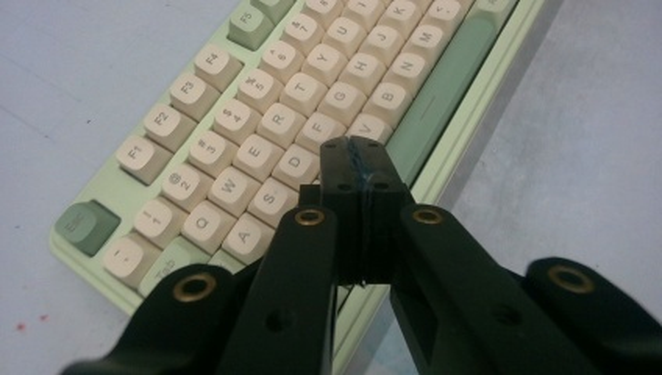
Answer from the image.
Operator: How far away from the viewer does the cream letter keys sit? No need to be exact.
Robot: 15 centimeters
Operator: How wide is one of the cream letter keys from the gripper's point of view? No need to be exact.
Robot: 2 centimeters
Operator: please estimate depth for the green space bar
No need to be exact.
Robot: 15 centimeters
